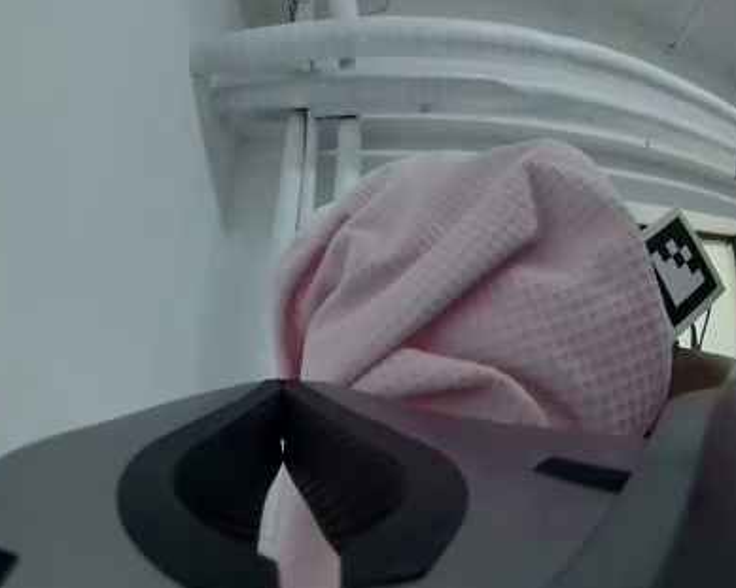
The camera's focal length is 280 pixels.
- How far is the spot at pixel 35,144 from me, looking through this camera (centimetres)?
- 21.7 centimetres from the camera.
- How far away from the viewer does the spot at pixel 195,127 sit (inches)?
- Roughly 28.0 inches.
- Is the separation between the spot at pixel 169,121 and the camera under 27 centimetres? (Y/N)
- N
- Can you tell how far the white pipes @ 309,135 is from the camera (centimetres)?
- It's about 91.8 centimetres away.
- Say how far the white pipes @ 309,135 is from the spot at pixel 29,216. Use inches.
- ~35.3 inches
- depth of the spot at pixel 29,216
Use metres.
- The camera is 0.244 metres from the spot at pixel 29,216.
